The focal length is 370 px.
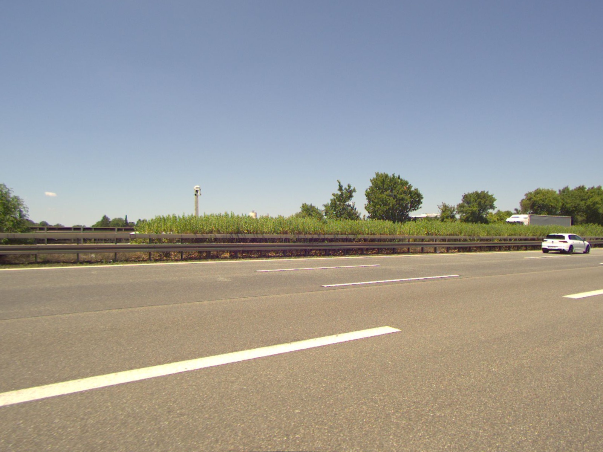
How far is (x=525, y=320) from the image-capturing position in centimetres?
648

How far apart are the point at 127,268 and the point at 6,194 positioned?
6718 mm

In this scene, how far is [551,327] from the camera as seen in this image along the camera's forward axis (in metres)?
6.02

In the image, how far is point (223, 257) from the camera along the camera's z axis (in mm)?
16482

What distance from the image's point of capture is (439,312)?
681 cm

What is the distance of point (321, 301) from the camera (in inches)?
296

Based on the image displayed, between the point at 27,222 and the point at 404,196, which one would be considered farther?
the point at 404,196

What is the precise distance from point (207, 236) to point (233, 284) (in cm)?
799

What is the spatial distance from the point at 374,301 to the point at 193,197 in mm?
32324

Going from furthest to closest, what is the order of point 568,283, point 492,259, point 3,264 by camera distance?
1. point 492,259
2. point 3,264
3. point 568,283

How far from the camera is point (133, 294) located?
24.7 feet

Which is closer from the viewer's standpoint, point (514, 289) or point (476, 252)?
point (514, 289)

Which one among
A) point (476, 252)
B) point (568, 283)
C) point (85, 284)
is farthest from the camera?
point (476, 252)

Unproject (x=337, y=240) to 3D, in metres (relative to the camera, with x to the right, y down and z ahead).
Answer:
(1.99, 0.74, 20.53)

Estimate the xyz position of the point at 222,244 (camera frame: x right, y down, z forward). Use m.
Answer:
(-3.63, 0.82, 16.79)

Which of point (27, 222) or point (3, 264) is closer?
point (3, 264)

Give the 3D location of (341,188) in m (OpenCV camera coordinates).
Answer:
(5.44, -4.89, 51.31)

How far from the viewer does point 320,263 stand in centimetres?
1450

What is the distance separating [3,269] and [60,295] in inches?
201

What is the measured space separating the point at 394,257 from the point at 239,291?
38.3 feet

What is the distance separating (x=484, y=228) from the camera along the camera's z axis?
29182 mm

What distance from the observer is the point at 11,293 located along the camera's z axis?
729 cm

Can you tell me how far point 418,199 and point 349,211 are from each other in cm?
1237
